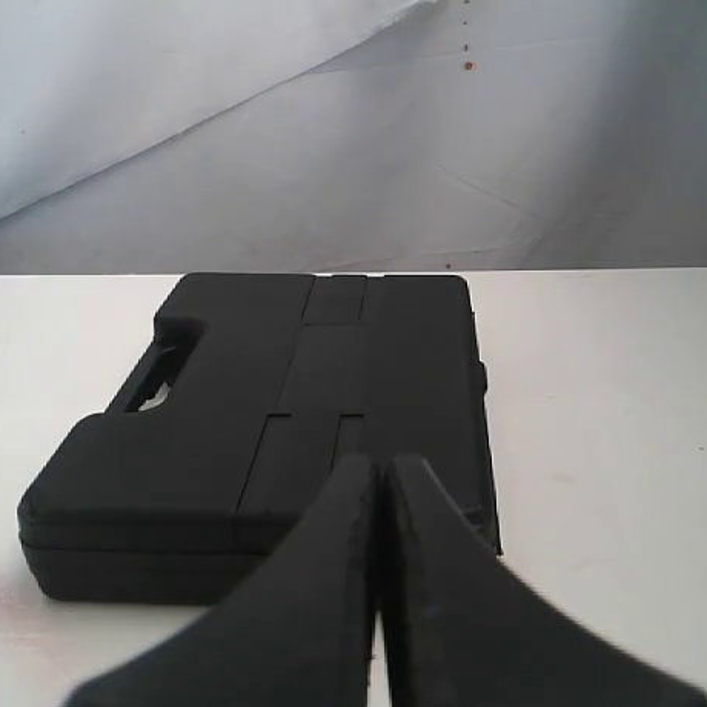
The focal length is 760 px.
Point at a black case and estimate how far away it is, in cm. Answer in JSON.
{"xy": [291, 372], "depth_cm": 43.5}
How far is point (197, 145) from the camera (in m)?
0.930
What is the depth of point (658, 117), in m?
0.921
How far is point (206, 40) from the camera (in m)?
0.872
